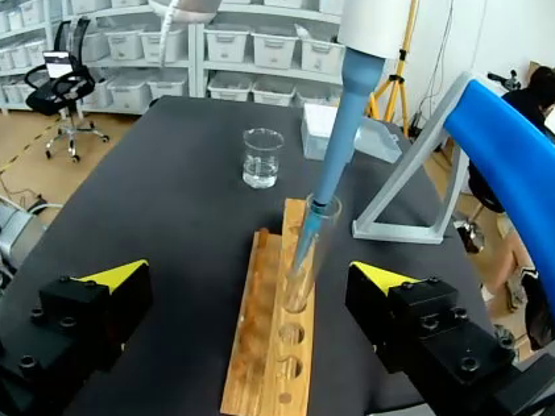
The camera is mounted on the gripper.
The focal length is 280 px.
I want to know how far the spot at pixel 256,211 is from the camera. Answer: About 43.0 centimetres
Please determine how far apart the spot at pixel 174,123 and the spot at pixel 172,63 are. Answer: About 141.8 centimetres
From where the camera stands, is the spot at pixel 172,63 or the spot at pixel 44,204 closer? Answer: The spot at pixel 44,204
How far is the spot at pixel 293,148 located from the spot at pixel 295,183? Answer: About 11.6 centimetres
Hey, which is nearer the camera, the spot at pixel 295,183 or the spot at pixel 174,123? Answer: The spot at pixel 295,183
